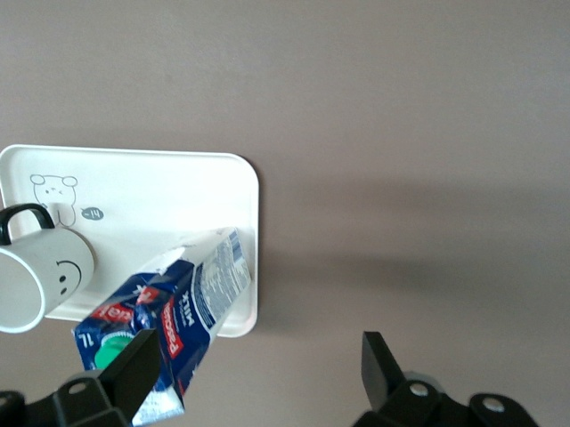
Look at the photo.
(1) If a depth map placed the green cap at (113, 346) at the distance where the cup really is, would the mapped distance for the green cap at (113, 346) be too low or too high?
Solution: Too high
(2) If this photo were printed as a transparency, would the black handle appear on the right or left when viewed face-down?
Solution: Right
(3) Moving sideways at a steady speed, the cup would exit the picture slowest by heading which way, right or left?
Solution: Right
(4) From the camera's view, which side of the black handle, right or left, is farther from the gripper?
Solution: Left
